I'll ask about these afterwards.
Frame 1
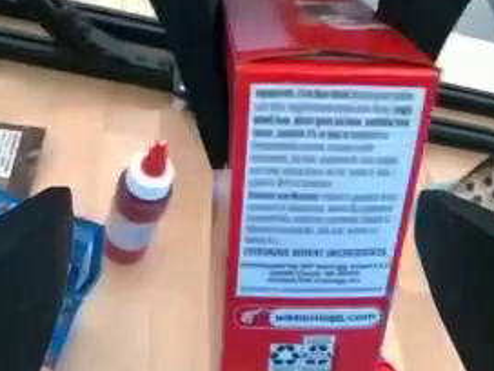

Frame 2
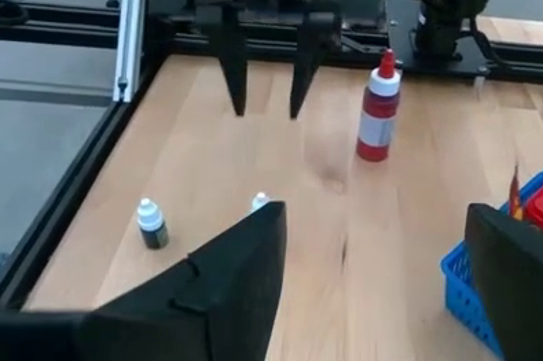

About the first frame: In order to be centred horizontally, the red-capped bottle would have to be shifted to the right.
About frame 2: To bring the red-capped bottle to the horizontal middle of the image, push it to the left.
